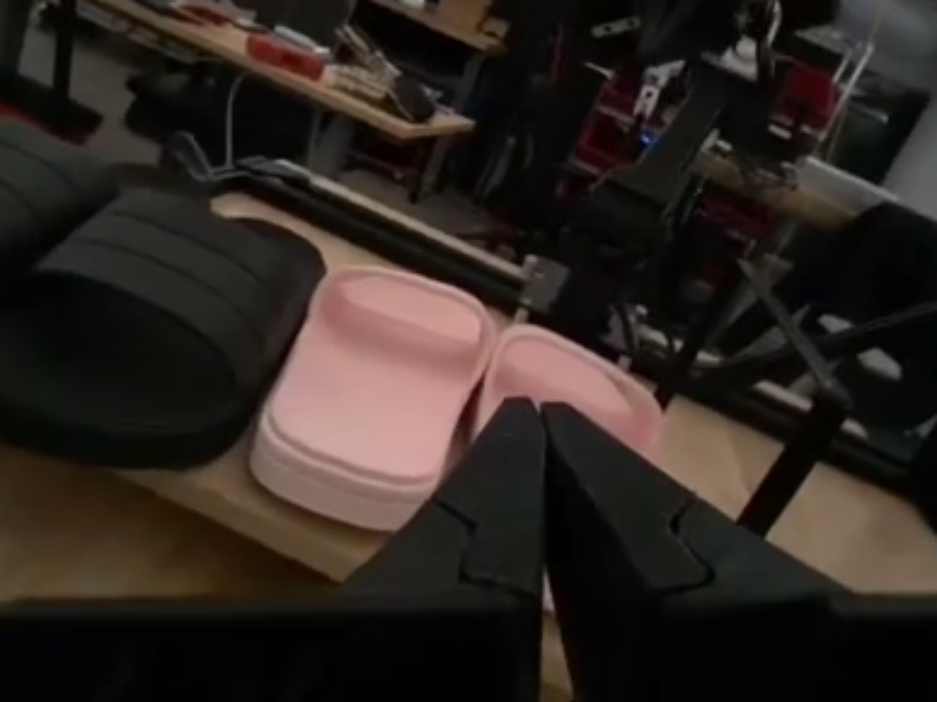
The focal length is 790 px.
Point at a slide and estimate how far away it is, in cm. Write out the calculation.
Location: (386, 364)
Edges: (289, 363), (457, 427)
Size in the image = sqrt((457 - 289)^2 + (427 - 363)^2) = 180 px
Physical size: about 8.0 cm
Distance from the camera = focal length * physical size / size in the image = 790 * 8.0 / 180 = 35.1 cm
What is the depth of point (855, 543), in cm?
61.4
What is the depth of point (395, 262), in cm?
78.5
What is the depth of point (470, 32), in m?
4.440
